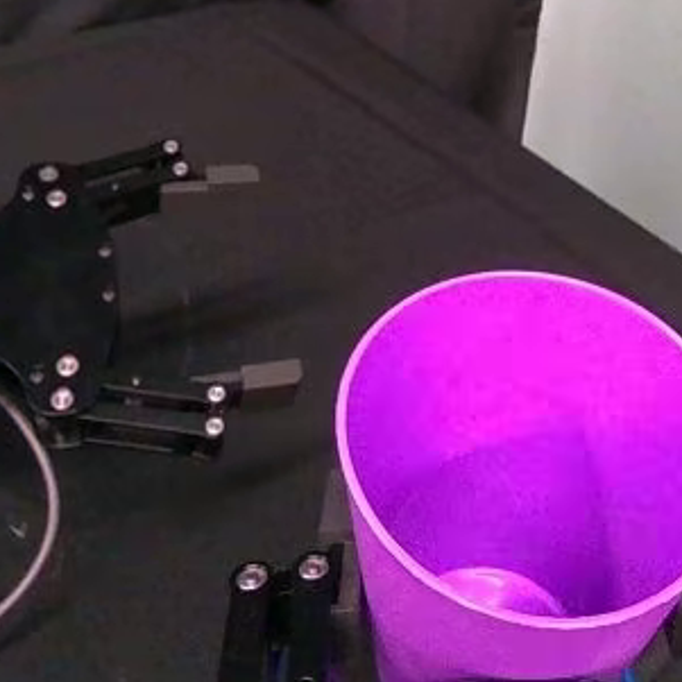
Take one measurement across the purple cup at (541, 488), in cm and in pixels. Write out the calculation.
Physical size ≈ 6.3 cm
Opposite edges: (522, 271), (559, 675)
Apparent size = √((559 - 522)² + (675 - 271)²) = 406 px
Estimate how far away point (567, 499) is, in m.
0.173
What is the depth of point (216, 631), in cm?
31.1
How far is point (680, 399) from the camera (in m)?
0.149
